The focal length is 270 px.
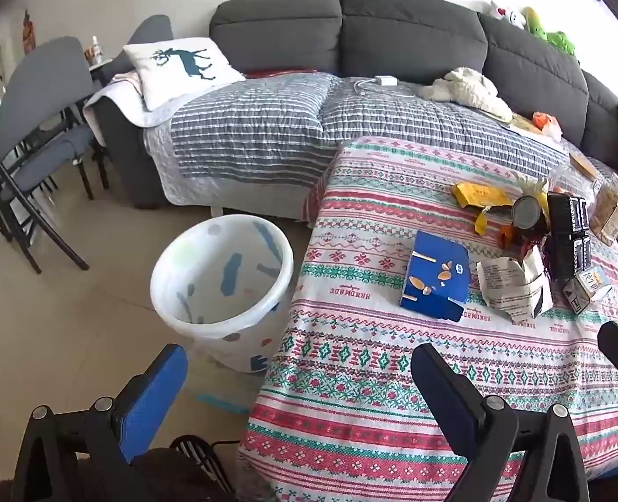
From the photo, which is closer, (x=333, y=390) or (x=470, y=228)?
(x=333, y=390)

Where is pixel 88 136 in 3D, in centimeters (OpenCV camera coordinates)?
(-81.3, -45.1, 68.0)

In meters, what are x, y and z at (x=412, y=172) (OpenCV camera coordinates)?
(0.180, -0.138, 0.432)

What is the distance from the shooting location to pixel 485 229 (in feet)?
1.10

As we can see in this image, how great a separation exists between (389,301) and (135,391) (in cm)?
23.8

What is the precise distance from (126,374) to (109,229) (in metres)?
0.65

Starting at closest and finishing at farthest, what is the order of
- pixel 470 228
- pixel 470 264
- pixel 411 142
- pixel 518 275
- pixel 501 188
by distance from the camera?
pixel 518 275 < pixel 470 264 < pixel 470 228 < pixel 501 188 < pixel 411 142

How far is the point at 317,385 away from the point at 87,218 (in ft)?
4.23

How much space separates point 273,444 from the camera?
169 mm

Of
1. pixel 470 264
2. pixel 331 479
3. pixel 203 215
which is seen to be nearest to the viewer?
pixel 331 479

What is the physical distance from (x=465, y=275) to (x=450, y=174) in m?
0.27

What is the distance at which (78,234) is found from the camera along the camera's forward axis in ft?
2.80

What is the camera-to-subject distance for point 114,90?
541 millimetres

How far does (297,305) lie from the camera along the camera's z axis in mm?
266

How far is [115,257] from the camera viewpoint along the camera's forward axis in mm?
753

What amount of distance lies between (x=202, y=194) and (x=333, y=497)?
792 millimetres

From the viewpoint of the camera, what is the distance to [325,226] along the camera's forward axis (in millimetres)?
349

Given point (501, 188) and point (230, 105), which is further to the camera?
point (230, 105)

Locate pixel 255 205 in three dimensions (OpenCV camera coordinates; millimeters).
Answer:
(-150, -128, 742)

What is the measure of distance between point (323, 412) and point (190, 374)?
0.990ft

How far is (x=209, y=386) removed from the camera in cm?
37.4

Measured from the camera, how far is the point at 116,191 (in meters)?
1.06

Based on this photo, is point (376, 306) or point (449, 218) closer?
point (376, 306)
